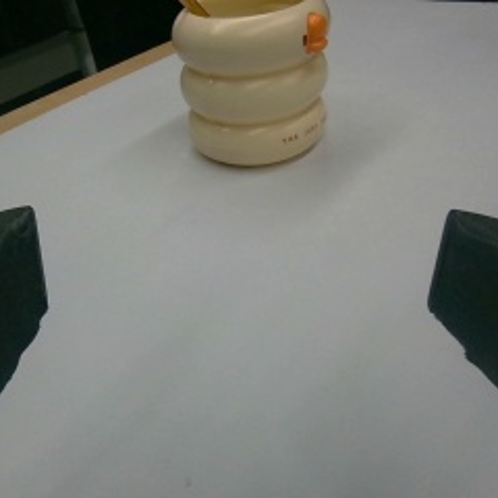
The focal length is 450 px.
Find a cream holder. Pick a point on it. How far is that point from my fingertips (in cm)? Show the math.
Where the fingertips would meet: at (245, 257), depth ≈ 11.2 cm
Cream holder: at (250, 48), depth ≈ 26.5 cm
Ahead = object depth - fingertip depth = 26.5 - 11.2 = 15.3 cm
Right of the fingertips ≈ 1.6 cm
Down from the fingertips ≈ -12.0 cm
Total distance = √(ahead² + right² + down²) = √(15.3² + 1.6² + (-12.0)²) = 19.5 cm
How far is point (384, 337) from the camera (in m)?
0.202
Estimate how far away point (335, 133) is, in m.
0.348
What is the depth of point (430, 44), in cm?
46.2
